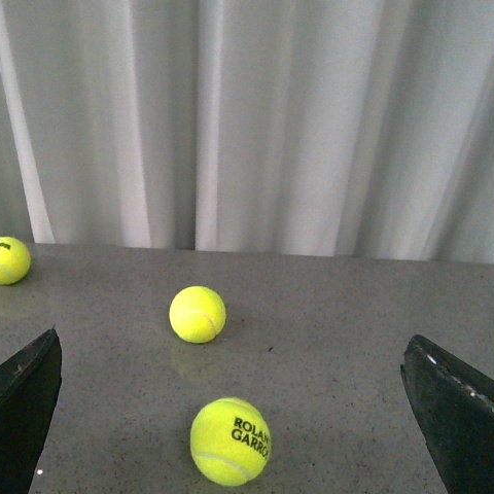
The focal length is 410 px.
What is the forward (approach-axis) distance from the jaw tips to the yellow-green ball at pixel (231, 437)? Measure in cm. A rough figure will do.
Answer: 13 cm
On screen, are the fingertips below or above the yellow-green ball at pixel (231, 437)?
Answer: above
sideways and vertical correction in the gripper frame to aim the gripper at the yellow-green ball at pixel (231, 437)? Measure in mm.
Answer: 22 mm right; 218 mm down
